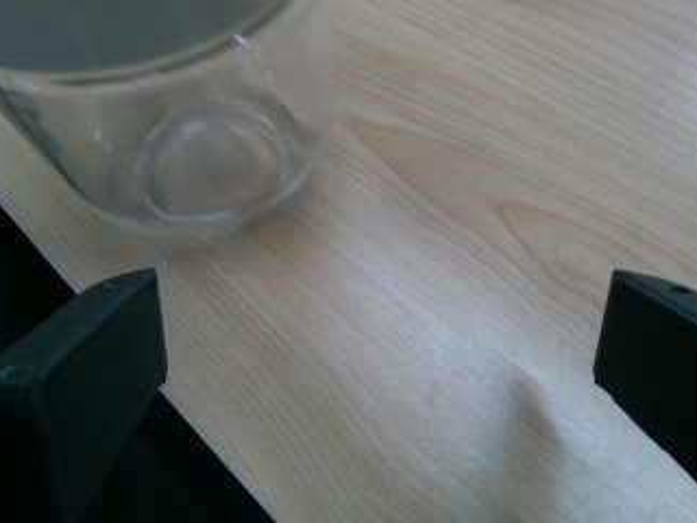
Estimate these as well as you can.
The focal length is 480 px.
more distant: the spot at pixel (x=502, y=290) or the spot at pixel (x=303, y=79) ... the spot at pixel (x=303, y=79)
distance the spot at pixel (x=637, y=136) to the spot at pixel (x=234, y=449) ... 16cm
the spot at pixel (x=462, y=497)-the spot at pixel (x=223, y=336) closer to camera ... the spot at pixel (x=462, y=497)
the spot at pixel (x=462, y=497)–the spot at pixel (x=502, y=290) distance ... 5cm
